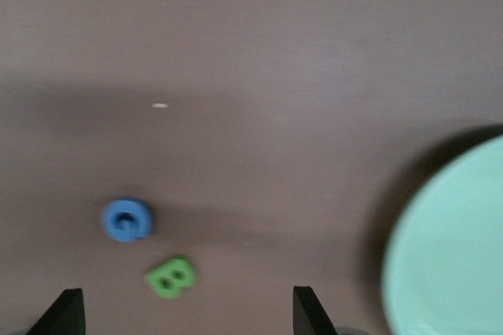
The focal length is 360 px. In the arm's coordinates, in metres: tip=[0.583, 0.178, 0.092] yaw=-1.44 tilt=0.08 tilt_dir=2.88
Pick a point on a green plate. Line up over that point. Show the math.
Green plate: pixel (442, 267)
Where the gripper would land: (199, 222)
Error right in the picture: about 0.176 m
Error up in the picture: about -0.035 m
Picture right, in the arm's axes = (cos(yaw), sin(yaw)) = (cos(-1.44), sin(-1.44)) = (0.130, -0.991)
Picture up, in the arm's axes = (-sin(yaw), cos(yaw)) = (0.991, 0.130)
Move = error right * picture right + error up * picture up = 0.176 * (0.130, -0.991) + (-0.035) * (0.991, 0.130) = (-0.012, -0.179) m
New position = tip + move = (0.583, 0.178) + (-0.012, -0.179) = (0.571, -0.001) m
Length of the move = sqrt((-0.012)^2 + (-0.179)^2) = 0.179 m
Lined up already (within 0.02 m)? 0.179 >= 0.02, so no
